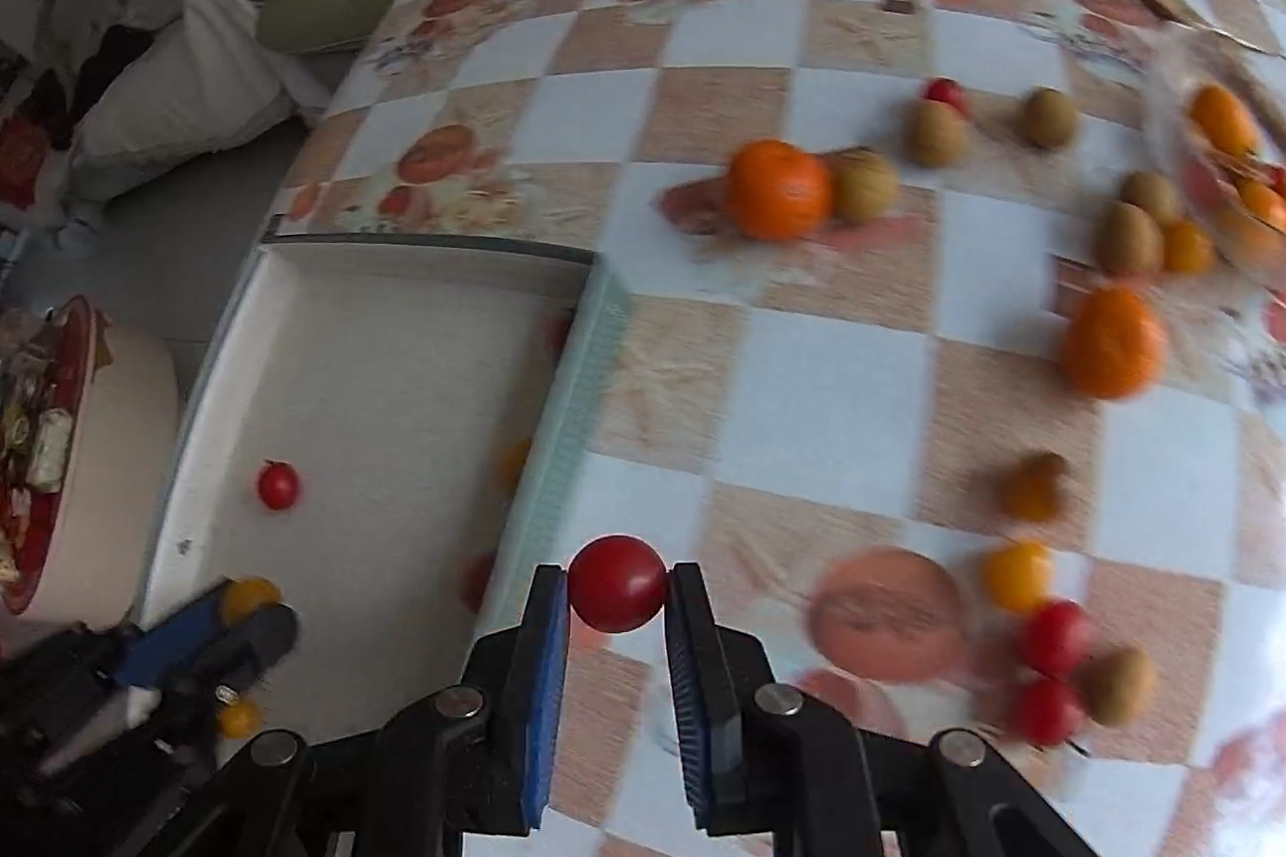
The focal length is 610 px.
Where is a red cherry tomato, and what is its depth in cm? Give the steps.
Location: (617, 582)
Edges: (618, 535), (618, 633)
Span in the image = 633 - 535 = 98 px
Physical span ≈ 2.0 cm
Distance from the camera = focal length · physical span / span in the image = 610 · 2.0 / 98 = 12.4 cm
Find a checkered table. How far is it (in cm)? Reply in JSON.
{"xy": [827, 369], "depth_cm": 19.5}
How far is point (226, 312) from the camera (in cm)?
26.8
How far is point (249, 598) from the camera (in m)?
0.172
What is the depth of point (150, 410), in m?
1.031
